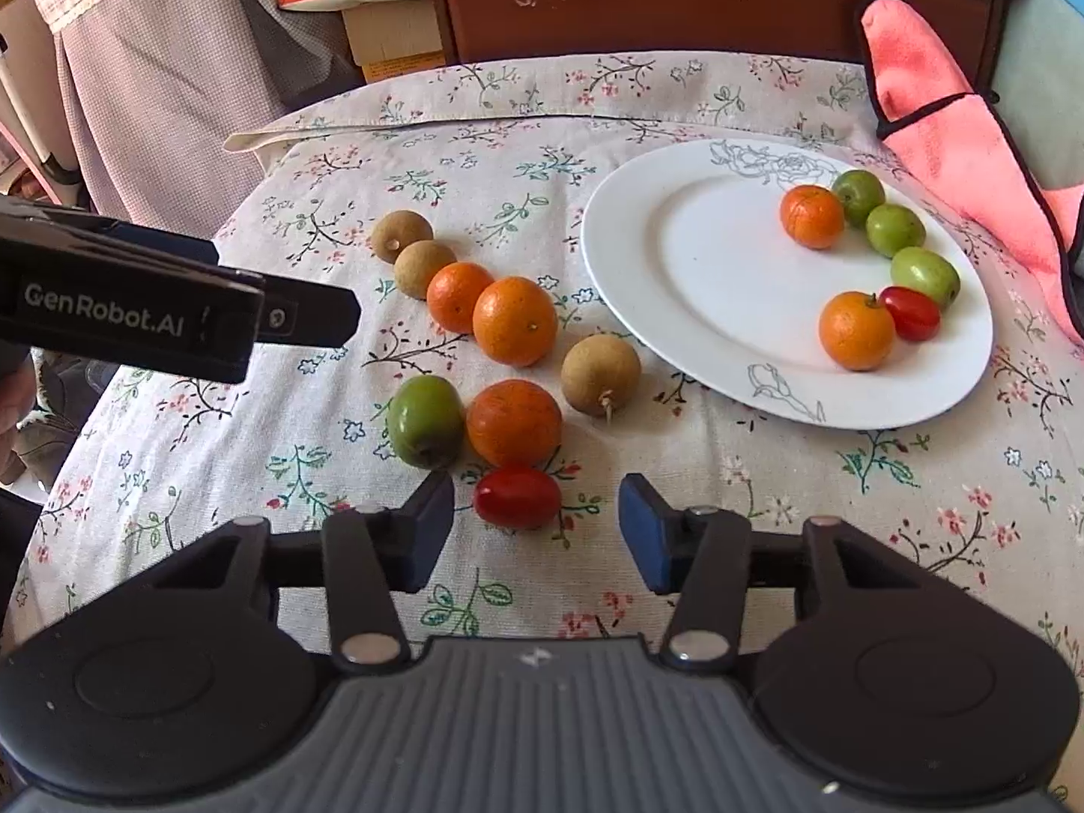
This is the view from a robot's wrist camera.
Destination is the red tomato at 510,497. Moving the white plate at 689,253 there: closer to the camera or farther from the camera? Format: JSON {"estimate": "closer"}
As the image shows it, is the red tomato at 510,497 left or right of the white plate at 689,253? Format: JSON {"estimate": "left"}
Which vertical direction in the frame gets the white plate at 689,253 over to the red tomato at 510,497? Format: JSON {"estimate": "down"}
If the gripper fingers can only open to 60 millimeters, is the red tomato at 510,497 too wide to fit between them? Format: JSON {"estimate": false}
